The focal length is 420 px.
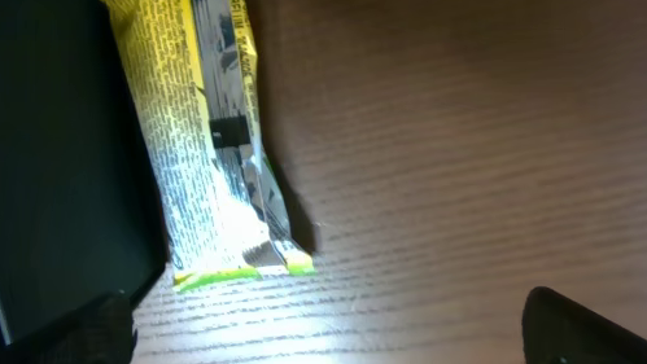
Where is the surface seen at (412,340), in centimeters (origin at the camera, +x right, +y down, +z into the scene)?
(3.9, 7.0, 18.8)

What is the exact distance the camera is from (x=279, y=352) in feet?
0.622

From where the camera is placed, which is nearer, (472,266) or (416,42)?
(416,42)

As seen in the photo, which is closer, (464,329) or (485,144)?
(485,144)

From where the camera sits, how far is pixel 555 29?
6.10 inches

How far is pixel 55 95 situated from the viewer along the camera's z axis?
12.0cm

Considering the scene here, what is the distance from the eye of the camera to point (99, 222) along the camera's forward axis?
13.7 cm

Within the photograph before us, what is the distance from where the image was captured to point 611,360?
0.068 meters

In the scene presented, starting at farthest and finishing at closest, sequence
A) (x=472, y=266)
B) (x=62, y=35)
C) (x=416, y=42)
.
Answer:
(x=472, y=266), (x=416, y=42), (x=62, y=35)

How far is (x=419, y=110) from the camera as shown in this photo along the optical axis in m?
0.163

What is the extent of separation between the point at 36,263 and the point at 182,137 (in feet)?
0.186

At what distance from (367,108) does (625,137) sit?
10.3 cm

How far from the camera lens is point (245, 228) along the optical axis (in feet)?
0.502

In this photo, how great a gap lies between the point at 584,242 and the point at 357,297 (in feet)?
0.320

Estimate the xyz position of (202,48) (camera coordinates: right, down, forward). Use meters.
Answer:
(-0.040, -0.044, 0.136)

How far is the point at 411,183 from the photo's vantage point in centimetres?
17.0

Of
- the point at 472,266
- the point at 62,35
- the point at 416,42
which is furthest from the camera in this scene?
the point at 472,266

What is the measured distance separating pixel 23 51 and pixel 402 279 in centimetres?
15.4

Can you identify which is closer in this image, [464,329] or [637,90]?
[637,90]

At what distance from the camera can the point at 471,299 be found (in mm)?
183

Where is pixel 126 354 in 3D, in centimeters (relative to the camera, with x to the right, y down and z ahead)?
(-4.4, 3.8, 9.4)

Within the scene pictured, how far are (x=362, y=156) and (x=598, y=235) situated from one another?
10.4 centimetres

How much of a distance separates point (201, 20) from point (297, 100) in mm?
46
